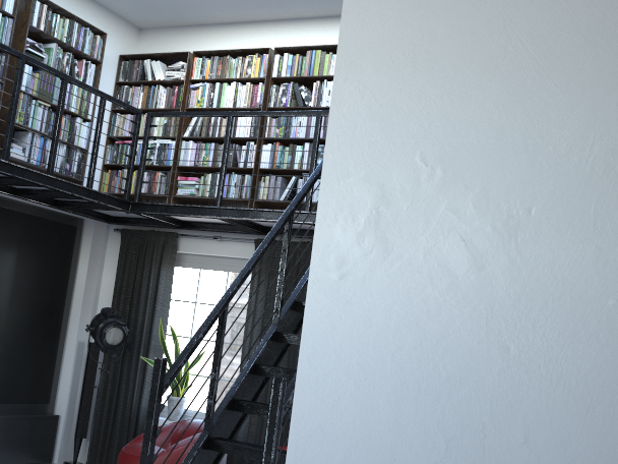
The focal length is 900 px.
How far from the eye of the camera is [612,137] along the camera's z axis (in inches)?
105

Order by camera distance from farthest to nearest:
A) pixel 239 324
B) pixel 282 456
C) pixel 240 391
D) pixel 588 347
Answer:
pixel 239 324 > pixel 240 391 > pixel 282 456 > pixel 588 347

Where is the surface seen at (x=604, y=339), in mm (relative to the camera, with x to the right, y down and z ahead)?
(817, 298, 2596)

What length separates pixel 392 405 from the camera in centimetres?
282

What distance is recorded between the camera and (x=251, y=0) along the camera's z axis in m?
8.24

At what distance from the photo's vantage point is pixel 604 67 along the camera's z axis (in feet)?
8.92

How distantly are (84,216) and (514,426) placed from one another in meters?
6.68

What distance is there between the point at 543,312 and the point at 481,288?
0.19 m

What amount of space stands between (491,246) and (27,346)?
6.49 meters

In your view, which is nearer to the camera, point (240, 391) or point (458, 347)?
point (458, 347)

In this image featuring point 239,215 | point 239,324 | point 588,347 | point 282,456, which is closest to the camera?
point 588,347

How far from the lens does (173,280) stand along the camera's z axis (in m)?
8.89

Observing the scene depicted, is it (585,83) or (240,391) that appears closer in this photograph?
(585,83)

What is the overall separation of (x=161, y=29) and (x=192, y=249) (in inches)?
94.7

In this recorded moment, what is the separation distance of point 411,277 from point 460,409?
0.43m

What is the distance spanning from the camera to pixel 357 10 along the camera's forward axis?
3091 millimetres

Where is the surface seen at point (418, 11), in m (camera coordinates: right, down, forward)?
(0.36, -0.72, 3.00)

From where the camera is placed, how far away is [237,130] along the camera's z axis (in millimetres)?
8358

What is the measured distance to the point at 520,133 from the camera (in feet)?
9.15

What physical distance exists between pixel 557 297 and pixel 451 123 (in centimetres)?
63

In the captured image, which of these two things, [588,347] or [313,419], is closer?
[588,347]

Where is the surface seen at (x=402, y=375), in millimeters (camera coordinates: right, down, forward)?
(284, 442, 2818)

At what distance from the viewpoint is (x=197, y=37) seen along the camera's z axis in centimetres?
906
